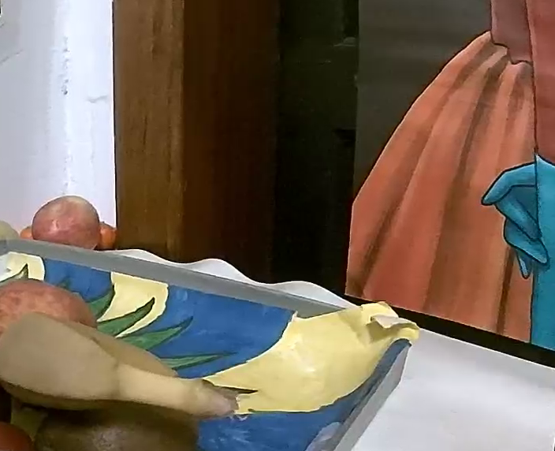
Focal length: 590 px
Compute the depth of pixel x=553, y=3 in camera coordinates. Report lengths in cm. No need to be exact. 58 cm.
Pick the nearer of pixel x=9, y=255 and pixel x=410, y=260. Pixel x=9, y=255.
Determine whether pixel x=141, y=157 is located at a distance greater than 30 cm from the camera. Yes or no? Yes.
Estimate how far from the lens pixel x=409, y=374 is. Report lengths in cm. No need to be exact. 36 cm.
Pixel x=380, y=31 — depth (cm)? No need to be exact. 66 cm.
Give the depth of pixel x=73, y=129 relative to the camera. Report lengths in cm. No need to be exact. 59 cm.
Could you work out the distance between pixel x=73, y=129 and pixel x=380, y=31 (cm)? No need to be exact. 36 cm.
Find the real distance, not the image one, between pixel x=9, y=255 and pixel x=409, y=374. Report lengths in cm. No need to be exact. 35 cm.
